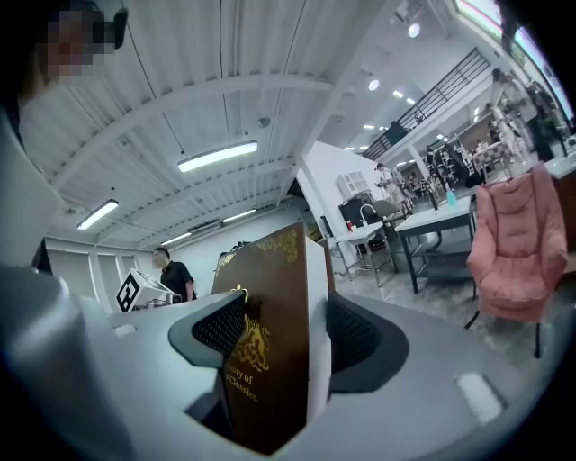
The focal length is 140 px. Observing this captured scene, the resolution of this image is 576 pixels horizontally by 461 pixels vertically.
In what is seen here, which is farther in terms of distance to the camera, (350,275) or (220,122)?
(350,275)

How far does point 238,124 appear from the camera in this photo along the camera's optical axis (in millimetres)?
1639

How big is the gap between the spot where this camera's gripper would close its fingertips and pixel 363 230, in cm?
218.0

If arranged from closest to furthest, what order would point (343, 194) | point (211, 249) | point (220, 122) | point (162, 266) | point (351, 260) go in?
1. point (162, 266)
2. point (220, 122)
3. point (351, 260)
4. point (343, 194)
5. point (211, 249)

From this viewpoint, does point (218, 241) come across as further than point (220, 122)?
Yes

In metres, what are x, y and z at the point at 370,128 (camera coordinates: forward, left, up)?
(5.663, -4.546, 5.305)

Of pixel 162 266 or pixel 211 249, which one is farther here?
pixel 211 249

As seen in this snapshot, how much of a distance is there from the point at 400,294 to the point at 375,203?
1392 millimetres

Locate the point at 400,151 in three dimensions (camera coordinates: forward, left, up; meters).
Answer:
(4.869, -5.467, 3.598)

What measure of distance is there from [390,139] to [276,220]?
700.1 centimetres

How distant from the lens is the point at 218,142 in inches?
70.54

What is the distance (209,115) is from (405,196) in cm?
430.0

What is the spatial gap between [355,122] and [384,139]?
172.7cm

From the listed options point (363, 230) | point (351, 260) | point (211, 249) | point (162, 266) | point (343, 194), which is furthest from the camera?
point (211, 249)

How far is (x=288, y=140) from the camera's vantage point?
243.8cm

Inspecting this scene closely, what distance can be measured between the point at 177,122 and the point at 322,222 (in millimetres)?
3441

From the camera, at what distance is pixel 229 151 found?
1.696 m

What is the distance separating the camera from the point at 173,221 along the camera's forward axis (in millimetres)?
3378

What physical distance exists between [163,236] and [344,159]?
21.547 feet

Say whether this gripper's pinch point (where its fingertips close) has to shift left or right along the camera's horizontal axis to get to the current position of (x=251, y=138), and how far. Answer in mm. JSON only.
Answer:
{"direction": "left", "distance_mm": 572}

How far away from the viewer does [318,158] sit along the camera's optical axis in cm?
367.4

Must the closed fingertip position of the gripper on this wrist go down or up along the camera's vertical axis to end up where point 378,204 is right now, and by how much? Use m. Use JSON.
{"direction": "up", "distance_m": 0.404}

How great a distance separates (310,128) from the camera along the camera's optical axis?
207.2cm

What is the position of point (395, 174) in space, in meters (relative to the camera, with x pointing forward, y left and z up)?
(2.741, -2.752, 1.320)

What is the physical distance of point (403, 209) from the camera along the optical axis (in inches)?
66.49

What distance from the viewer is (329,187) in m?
3.568

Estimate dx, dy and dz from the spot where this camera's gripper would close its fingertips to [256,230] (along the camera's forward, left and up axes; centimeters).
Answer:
(528.7, 115.9, -7.9)
